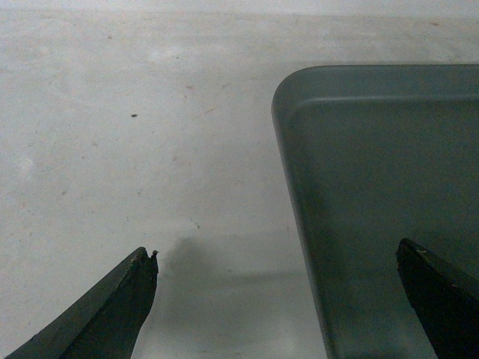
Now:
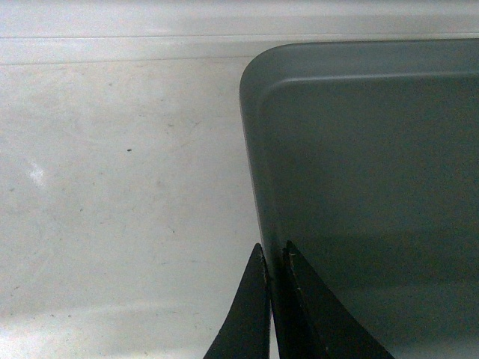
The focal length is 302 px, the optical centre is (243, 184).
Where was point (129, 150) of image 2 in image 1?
[133, 116]
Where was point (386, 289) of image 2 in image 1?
out of view
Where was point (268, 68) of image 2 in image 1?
moved
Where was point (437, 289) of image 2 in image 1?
out of view
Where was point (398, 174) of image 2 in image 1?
out of view
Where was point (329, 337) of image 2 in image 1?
on the gripper
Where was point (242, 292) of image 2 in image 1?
on the gripper
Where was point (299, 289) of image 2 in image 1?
on the gripper
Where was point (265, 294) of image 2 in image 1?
on the gripper
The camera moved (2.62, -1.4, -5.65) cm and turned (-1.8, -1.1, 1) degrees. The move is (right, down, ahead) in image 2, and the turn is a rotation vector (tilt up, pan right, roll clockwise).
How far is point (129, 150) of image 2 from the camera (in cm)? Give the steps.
Match in image 1: (133, 116)
Lens distortion: small
Without the rotation = (133, 116) rotated by (1.8, 1.1, -1) degrees = (137, 108)
Disparity in y = 108 - 150 = -42 px
Pixels from centre = 108 - 184 = -76 px
Depth = (focal length * move down - pixels from centre * move ahead) / disparity = (302 * (-1.4) - (-76) * (-5.65)) / (-42) = (-422.8 - 429.4) / (-42) = -852.2 / (-42) = 20.3 cm
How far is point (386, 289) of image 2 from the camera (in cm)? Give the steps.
Match in image 1: out of view, so can't triangulate
Estimated depth ≈ 10.0 cm
